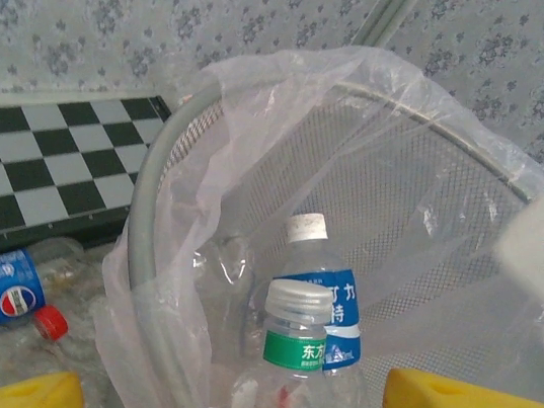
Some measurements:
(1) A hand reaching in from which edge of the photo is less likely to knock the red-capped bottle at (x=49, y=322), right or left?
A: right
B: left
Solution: A
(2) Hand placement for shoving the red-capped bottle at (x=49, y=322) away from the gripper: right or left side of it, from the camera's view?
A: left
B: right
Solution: B
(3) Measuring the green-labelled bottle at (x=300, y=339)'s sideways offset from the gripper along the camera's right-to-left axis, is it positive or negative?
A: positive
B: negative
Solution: B
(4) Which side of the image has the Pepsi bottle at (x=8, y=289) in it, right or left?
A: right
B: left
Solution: B
